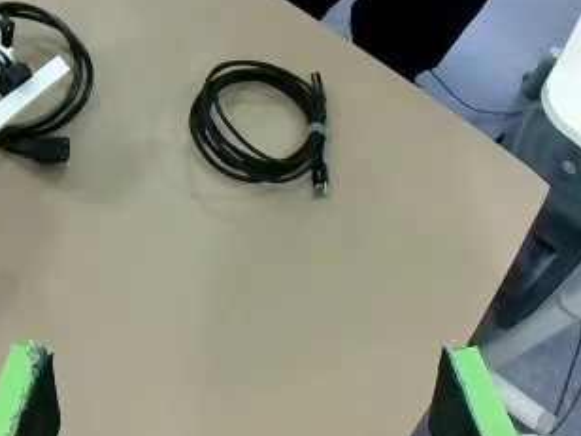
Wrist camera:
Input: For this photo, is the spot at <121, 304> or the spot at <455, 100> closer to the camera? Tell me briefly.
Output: I'd say the spot at <121, 304>.
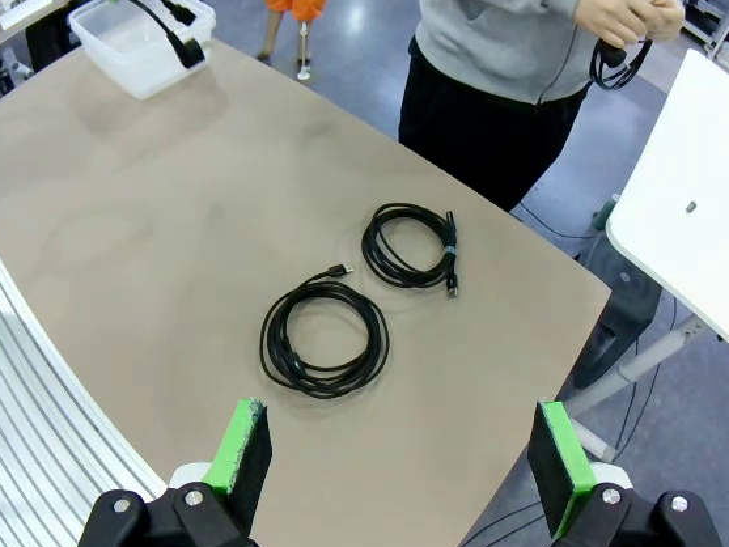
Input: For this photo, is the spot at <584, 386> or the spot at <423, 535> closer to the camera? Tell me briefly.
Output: I'd say the spot at <423, 535>.
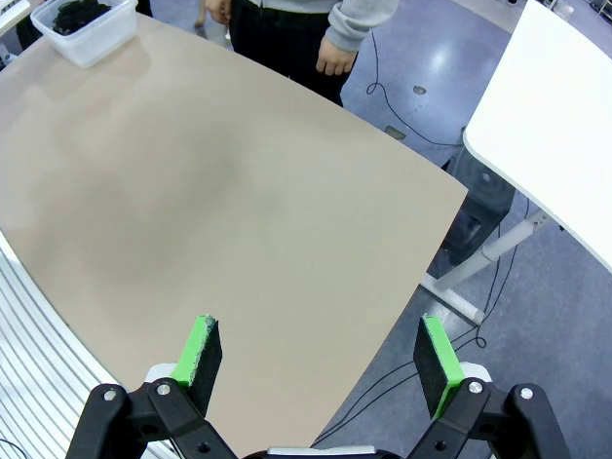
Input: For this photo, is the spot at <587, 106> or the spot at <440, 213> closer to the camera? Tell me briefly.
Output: I'd say the spot at <440, 213>.
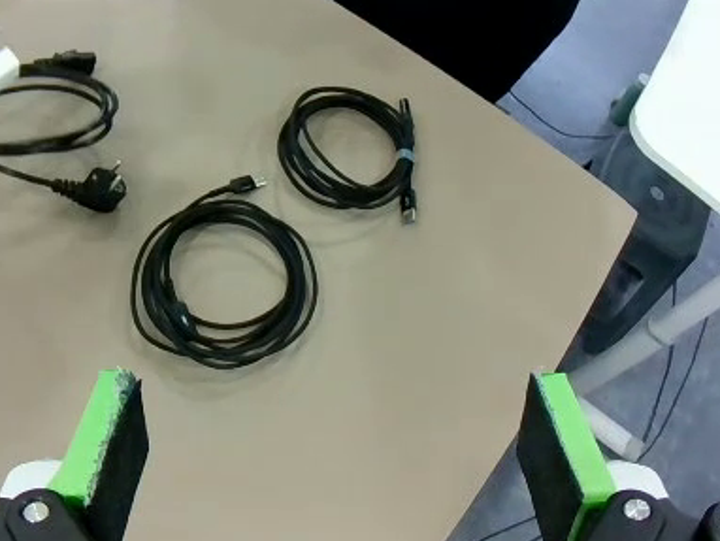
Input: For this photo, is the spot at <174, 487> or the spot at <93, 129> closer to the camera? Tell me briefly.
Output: I'd say the spot at <174, 487>.
